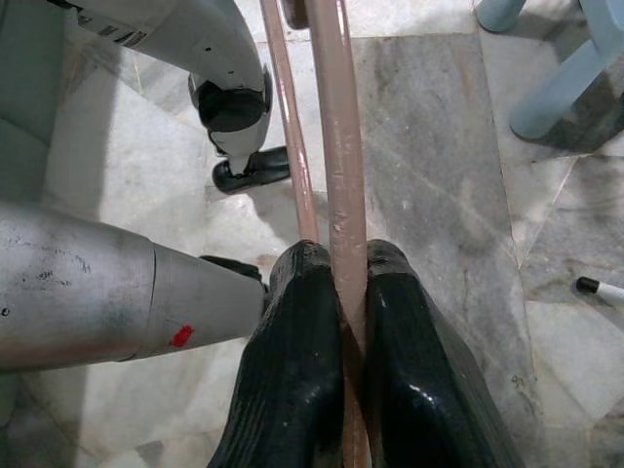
Relative to the camera, the spot at pixel (143,22) sits at a depth of 29.5 centimeters.
The spot at pixel (340,204) appears at a camera distance of 7.5 centimeters.
From the viewpoint of this photo, the spot at pixel (447,211) is 76.9 centimeters away.
The picture puts the spot at pixel (401,82) at a depth of 81.9 centimeters.
